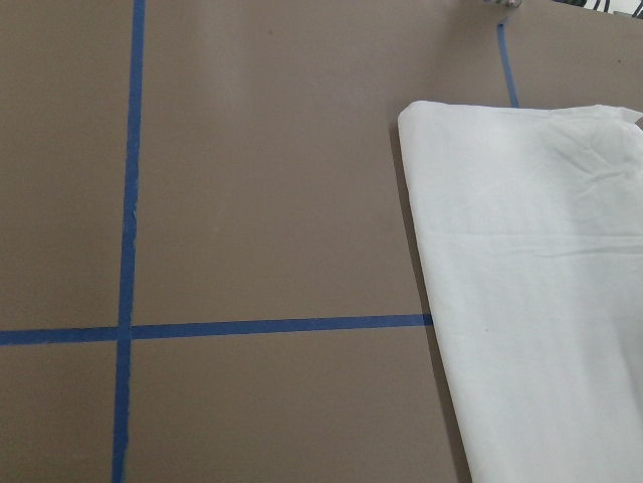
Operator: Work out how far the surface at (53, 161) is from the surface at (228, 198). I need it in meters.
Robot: 0.135 m
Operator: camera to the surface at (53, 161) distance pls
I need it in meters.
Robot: 0.360 m
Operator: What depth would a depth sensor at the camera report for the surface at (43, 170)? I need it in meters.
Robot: 0.357 m
